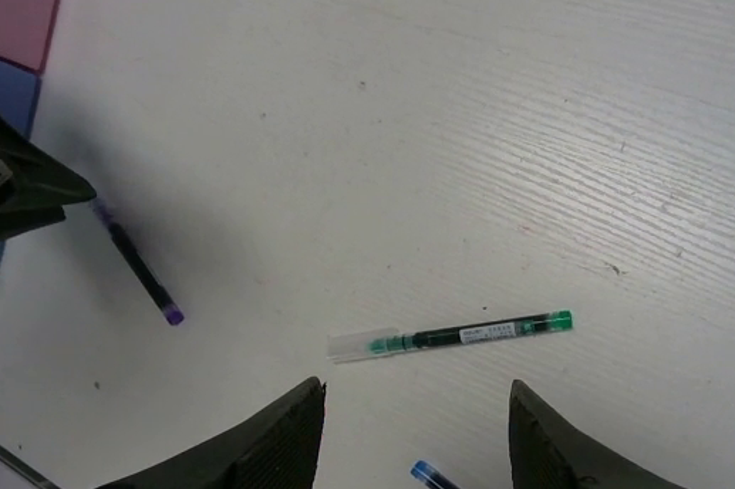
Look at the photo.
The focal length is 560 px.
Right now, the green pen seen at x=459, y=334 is 6 inches from the gripper tips.
